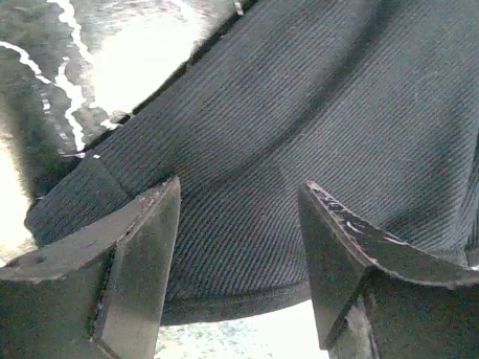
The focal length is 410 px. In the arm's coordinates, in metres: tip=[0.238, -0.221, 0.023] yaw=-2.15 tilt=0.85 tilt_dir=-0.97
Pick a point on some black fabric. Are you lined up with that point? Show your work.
Black fabric: at (347, 83)
Going straight down, the gripper lands at: (228, 185)
Error right in the image: about 0.050 m
Error up in the image: about 0.040 m
Image right, in the arm's axes = (cos(yaw), sin(yaw)) = (cos(-2.15), sin(-2.15)) = (-0.547, -0.837)
Image up, in the arm's axes = (-sin(yaw), cos(yaw)) = (0.837, -0.547)
Move = error right * image right + error up * image up = 0.050 * (-0.547, -0.837) + 0.040 * (0.837, -0.547) = (0.006, -0.064) m
New position = tip + move = (0.238, -0.221) + (0.006, -0.064) = (0.244, -0.285) m
Length of the move = sqrt(0.006^2 + (-0.064)^2) = 0.064 m
Lined up (within 0.02 m)? 0.064 >= 0.02, so no
